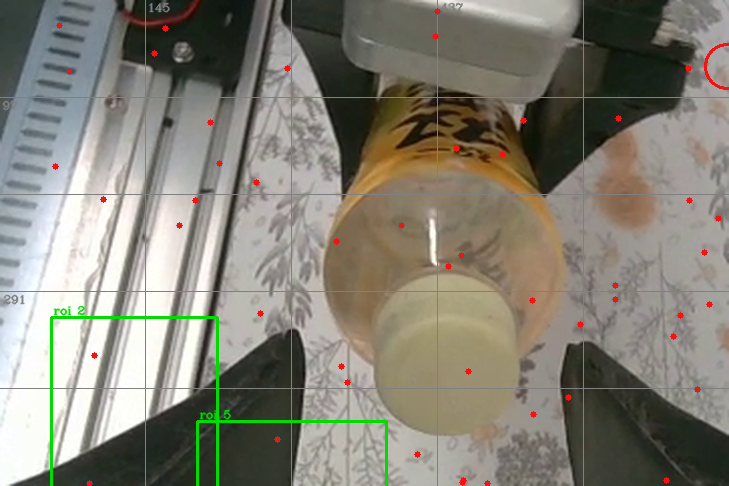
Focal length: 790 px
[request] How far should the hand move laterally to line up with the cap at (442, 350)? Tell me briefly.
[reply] Should be 0.2 centimeters right.
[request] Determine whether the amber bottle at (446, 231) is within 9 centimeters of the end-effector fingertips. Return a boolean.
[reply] true
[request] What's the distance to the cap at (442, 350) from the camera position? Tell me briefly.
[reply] Estimated at 15.7 centimeters.
